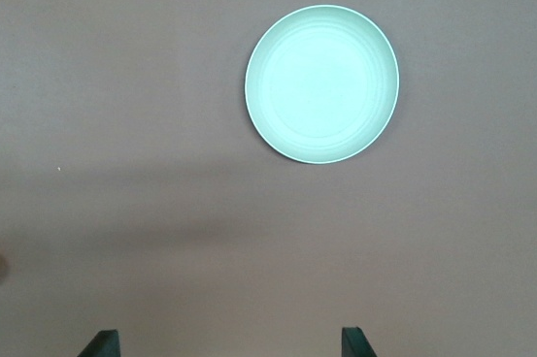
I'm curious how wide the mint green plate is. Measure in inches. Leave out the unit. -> 8.9
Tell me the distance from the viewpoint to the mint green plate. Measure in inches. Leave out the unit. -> 22.3
